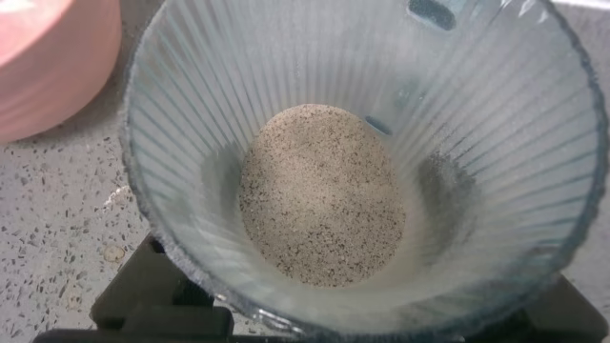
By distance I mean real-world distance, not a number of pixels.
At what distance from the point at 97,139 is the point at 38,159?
33 mm

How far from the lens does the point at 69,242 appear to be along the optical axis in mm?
160

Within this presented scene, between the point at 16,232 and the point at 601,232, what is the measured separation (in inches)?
12.53

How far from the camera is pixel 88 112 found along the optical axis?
18.7 cm

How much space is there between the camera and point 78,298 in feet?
0.50

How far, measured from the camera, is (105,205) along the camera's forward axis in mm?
168

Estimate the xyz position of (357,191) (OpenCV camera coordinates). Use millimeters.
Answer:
(29, 9, 164)

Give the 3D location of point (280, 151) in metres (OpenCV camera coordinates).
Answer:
(-0.012, -0.012, 0.168)

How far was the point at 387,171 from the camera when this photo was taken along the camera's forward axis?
166 mm

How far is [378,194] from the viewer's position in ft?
0.54

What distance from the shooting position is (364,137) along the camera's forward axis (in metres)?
0.17

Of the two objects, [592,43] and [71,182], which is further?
[592,43]

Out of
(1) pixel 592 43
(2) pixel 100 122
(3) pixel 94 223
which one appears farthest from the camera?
(1) pixel 592 43

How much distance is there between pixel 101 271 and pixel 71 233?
0.089 feet

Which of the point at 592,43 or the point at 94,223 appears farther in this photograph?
the point at 592,43

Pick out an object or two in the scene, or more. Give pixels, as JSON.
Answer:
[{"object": "cup", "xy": [191, 124]}]

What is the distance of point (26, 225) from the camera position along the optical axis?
0.16m
